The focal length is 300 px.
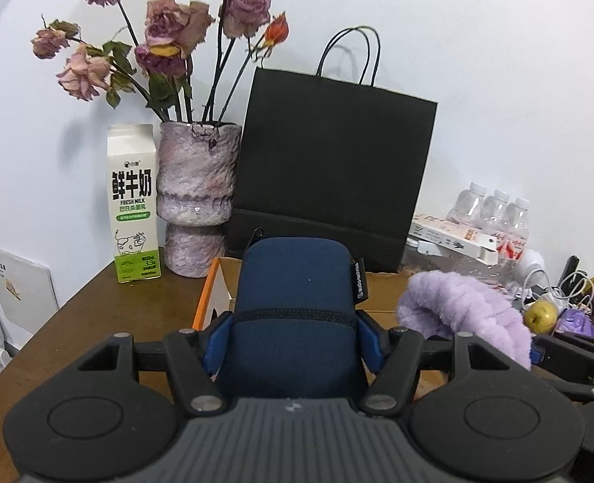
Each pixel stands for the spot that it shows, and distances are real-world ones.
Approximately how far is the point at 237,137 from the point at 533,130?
0.57 metres

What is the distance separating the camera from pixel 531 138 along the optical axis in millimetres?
438

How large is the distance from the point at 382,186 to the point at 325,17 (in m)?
0.31

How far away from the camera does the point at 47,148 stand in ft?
1.61

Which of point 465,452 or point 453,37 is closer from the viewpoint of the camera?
point 465,452

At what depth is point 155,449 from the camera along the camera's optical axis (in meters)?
0.04

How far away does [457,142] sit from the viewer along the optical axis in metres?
0.46

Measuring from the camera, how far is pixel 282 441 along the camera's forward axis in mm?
48

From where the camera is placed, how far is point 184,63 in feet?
0.92

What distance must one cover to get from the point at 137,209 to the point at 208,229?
0.11m

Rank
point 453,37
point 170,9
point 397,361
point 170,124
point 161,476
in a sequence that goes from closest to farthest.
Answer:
point 161,476, point 397,361, point 170,9, point 170,124, point 453,37

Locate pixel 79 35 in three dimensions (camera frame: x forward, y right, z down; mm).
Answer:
(277, -331, -317)

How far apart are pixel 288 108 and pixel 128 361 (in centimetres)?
36.0

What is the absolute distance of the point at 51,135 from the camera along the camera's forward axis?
18.83 inches

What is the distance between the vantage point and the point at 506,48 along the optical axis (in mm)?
376

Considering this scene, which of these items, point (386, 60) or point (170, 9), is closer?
point (170, 9)

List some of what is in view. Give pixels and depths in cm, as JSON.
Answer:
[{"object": "vase", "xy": [196, 193], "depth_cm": 38.9}, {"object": "black bag", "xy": [332, 165], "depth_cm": 38.5}, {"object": "milk carton", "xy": [134, 205], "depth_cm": 37.2}, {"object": "navy pouch", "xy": [296, 304], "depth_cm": 13.5}, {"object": "table", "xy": [97, 320], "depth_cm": 31.4}]

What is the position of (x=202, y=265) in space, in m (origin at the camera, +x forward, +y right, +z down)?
(0.452, -0.149, 0.038)
